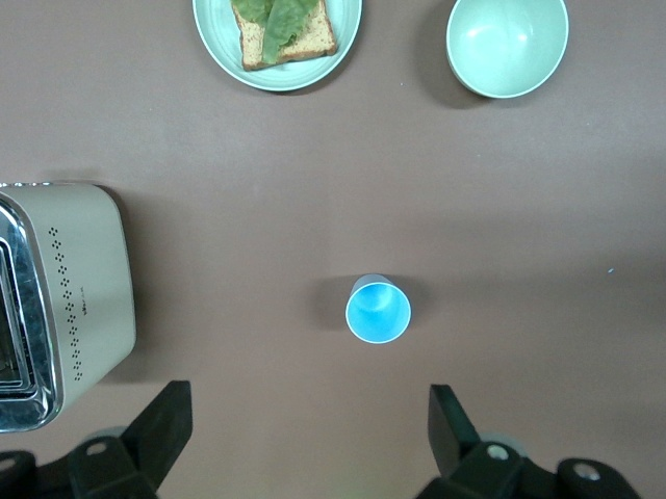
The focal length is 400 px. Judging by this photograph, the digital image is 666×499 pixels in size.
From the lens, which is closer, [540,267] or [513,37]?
[513,37]

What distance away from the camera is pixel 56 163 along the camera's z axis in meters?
0.532

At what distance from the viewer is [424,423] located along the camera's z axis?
0.603 meters

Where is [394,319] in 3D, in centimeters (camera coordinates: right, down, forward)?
(7.5, 8.4, 51.8)

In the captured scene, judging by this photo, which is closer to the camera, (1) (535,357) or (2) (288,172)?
(2) (288,172)

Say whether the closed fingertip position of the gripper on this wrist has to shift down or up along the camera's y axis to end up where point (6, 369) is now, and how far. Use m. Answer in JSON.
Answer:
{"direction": "down", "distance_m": 0.053}

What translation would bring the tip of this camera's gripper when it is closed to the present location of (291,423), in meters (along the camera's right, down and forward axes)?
(-0.056, 0.193, 0.440)

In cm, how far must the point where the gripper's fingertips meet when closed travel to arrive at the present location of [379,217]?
40.1

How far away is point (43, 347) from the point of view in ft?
1.287

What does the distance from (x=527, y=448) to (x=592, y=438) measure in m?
0.099

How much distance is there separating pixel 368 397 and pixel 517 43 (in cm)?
51.1

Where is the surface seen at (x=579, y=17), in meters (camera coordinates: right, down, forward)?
(0.299, -0.292, 0.492)

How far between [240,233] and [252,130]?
0.448ft

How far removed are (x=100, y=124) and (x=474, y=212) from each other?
1.660 ft

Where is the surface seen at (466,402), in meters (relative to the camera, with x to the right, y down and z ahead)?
(0.193, 0.221, 0.595)

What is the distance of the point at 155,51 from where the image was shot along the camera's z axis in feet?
1.655

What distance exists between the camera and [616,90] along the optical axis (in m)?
0.508

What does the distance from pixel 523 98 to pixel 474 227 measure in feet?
0.573

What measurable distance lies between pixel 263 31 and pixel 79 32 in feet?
0.781

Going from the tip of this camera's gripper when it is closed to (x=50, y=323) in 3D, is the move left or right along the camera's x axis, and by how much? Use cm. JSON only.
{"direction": "left", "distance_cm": 27.0}

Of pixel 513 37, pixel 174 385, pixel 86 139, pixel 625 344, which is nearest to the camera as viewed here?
pixel 174 385

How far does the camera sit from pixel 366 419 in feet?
1.976

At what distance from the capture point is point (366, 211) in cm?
54.1

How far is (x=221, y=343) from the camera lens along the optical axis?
1.905 ft

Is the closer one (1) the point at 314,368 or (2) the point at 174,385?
(2) the point at 174,385

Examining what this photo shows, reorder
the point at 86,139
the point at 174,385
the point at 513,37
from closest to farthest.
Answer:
the point at 174,385, the point at 513,37, the point at 86,139

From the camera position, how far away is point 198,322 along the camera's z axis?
575 mm
